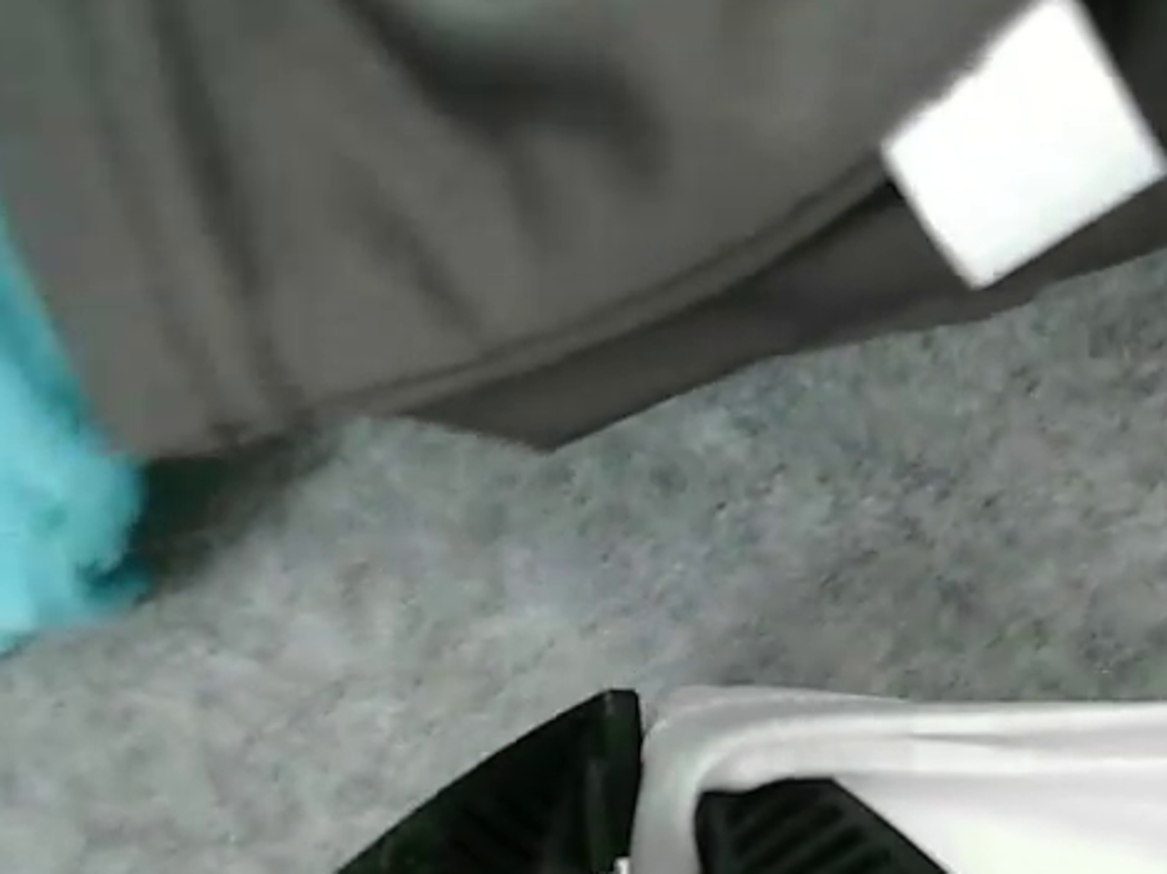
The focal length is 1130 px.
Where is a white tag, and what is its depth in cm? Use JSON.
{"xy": [1024, 132], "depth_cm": 7.5}
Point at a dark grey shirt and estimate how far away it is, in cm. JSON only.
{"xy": [418, 157], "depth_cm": 8.6}
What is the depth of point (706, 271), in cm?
8.4
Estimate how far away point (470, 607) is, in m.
0.146
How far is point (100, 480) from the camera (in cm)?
11.7
